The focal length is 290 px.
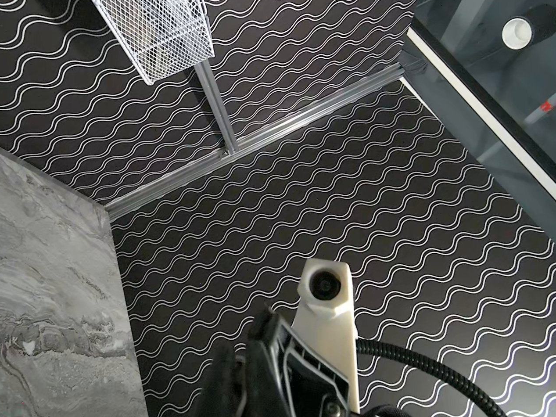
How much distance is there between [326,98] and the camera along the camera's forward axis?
34.36 inches

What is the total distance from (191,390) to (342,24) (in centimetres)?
85.1

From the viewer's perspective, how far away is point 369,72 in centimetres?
87.8

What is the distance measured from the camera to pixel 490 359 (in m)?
0.658

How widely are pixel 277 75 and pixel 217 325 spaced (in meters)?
0.582

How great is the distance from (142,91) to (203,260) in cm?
41.8

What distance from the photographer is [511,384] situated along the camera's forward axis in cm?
64.5

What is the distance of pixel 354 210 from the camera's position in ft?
2.552

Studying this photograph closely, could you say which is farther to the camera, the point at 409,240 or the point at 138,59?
the point at 409,240

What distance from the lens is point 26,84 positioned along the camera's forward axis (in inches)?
16.69

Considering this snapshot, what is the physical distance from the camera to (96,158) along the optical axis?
25.01 inches

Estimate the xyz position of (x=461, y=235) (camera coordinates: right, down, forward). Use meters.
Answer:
(0.408, 0.051, 0.735)

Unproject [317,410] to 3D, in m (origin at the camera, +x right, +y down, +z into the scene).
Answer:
(0.017, 0.087, 0.151)

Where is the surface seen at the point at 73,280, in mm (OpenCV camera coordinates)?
(-398, 129, 538)

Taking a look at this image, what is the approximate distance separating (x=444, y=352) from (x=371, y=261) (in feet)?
0.668

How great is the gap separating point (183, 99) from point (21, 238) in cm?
39.2

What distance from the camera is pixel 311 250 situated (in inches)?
29.83

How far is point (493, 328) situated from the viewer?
26.49 inches

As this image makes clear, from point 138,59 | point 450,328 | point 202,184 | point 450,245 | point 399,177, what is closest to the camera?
point 138,59

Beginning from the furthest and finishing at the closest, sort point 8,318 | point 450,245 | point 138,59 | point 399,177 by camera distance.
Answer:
point 399,177 > point 450,245 > point 8,318 > point 138,59

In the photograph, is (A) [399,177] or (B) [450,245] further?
(A) [399,177]

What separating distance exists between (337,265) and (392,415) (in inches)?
3.72
